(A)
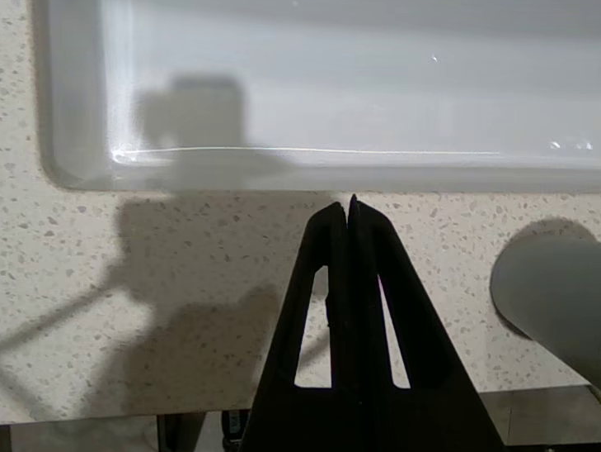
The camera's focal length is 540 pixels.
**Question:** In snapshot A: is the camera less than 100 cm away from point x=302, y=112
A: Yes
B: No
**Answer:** A

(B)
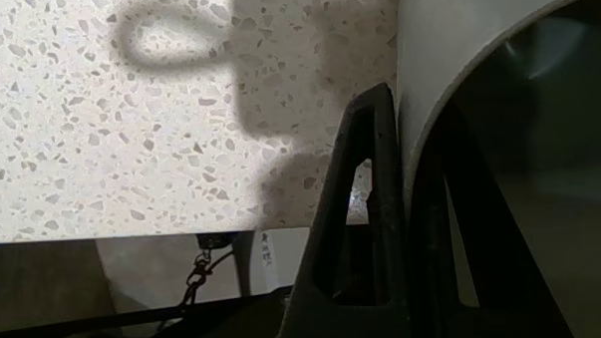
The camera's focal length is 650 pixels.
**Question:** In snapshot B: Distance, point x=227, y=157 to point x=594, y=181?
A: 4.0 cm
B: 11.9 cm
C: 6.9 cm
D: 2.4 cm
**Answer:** B

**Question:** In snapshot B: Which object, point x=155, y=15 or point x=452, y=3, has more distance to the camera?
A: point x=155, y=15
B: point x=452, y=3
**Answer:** A

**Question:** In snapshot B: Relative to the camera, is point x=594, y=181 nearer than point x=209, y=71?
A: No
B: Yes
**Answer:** B

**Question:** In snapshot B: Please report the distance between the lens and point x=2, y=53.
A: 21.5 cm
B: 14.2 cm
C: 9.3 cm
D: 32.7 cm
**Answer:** A

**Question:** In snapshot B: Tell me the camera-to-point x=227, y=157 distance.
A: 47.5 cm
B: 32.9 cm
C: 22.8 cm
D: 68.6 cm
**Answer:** C

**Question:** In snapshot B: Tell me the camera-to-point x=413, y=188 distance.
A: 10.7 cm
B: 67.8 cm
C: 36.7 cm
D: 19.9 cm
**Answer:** A

